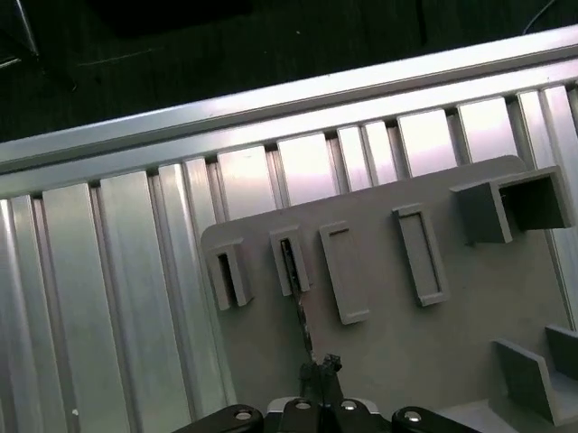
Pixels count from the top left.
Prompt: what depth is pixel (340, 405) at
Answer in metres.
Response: About 0.118 m

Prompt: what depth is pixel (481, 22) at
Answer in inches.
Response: About 40.5 in

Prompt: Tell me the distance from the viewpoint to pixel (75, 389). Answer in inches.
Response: About 8.8 in

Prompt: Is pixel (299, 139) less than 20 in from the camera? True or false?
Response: True

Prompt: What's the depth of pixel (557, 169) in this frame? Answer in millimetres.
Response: About 183 mm

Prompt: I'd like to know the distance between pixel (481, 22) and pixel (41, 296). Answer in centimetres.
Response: About 124.7 cm

